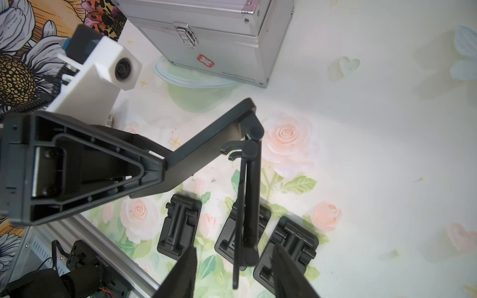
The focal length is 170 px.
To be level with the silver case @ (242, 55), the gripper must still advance 246 millimetres.
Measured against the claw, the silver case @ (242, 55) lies right.
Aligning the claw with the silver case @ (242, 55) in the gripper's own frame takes 11 millimetres right and 103 millimetres up.
